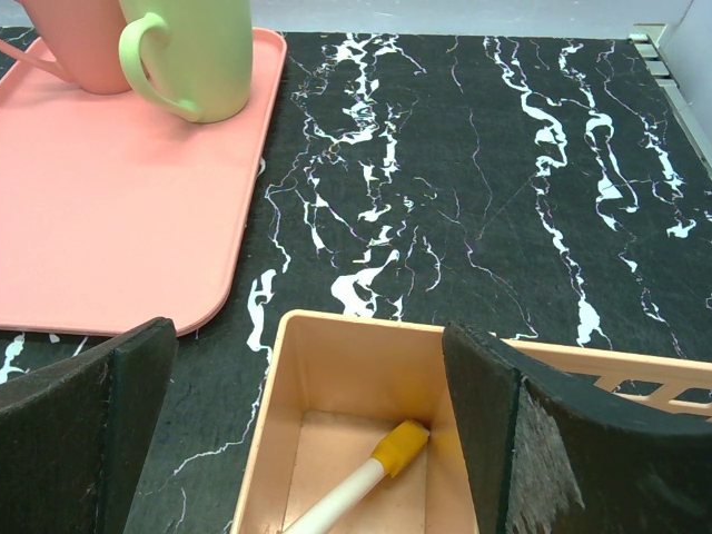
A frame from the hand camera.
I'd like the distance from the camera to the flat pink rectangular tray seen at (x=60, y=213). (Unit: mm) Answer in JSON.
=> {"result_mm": 298}
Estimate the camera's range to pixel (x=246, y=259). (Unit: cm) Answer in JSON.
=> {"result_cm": 28.3}
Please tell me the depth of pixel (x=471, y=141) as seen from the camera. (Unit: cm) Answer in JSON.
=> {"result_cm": 35.3}
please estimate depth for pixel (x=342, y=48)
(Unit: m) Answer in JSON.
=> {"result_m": 0.428}
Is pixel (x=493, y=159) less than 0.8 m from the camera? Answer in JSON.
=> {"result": true}
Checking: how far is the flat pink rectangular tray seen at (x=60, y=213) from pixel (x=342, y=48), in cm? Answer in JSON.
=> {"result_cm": 27.1}
